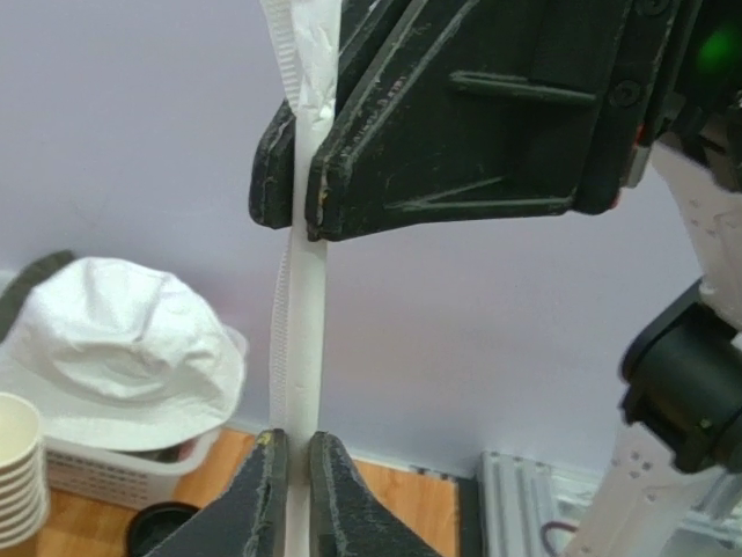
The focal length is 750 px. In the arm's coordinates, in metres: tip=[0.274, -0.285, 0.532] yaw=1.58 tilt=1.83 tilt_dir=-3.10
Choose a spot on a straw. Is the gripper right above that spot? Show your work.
Straw: at (302, 319)
Spot straight below the gripper: (298, 454)
Error right in the picture ≈ -0.003 m
Error up in the picture ≈ 0.006 m
Picture right, in the arm's axes = (cos(yaw), sin(yaw)) = (cos(1.58), sin(1.58)) = (-0.009, 1.000)
Picture up, in the arm's axes = (-sin(yaw), cos(yaw)) = (-1.000, -0.009)
Move = error right · picture right + error up · picture up = -0.003 · (-0.009, 1.000) + 0.006 · (-1.000, -0.009) = (-0.006, -0.003) m
Target = tip + move = (0.274, -0.285) + (-0.006, -0.003) = (0.268, -0.288) m
Distance to move = √((-0.006)² + (-0.003)²) = 0.007 m
Lined up (within 0.02 m)? 0.007 < 0.02, so yes
